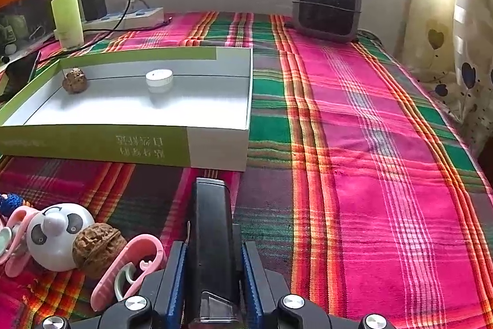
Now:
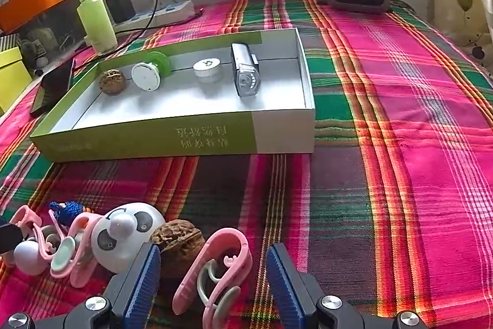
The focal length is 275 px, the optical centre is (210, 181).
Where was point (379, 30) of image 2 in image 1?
[339, 58]
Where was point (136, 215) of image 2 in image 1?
[68, 216]
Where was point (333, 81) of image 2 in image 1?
[279, 104]
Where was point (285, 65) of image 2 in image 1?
[235, 83]
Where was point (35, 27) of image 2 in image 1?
[10, 13]
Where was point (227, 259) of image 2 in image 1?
[143, 264]
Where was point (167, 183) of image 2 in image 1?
[103, 187]
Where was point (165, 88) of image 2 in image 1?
[117, 93]
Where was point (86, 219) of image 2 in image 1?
[24, 212]
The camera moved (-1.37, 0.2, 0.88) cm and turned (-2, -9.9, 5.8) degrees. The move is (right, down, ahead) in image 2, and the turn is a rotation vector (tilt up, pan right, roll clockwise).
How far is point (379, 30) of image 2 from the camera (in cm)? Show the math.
In image 1: (339, 58)
Lens distortion: too large to triangulate
Estimated depth: about 28.8 cm
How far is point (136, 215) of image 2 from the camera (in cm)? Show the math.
In image 1: (68, 216)
Lens distortion: too large to triangulate
Estimated depth: about 14.9 cm
